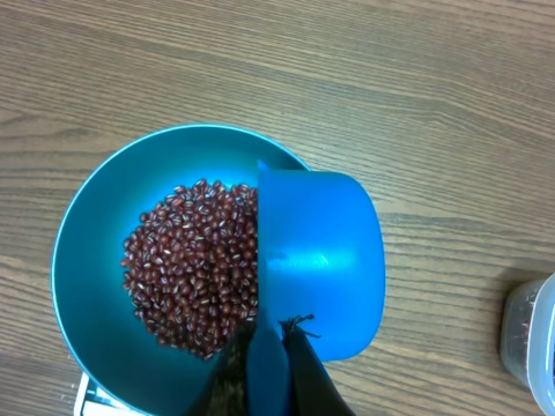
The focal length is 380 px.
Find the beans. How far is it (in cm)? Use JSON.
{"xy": [190, 277], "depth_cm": 24.9}
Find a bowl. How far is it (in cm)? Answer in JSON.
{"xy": [86, 250], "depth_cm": 23.0}
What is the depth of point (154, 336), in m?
0.253
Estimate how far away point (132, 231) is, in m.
0.264
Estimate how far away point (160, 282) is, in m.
0.253
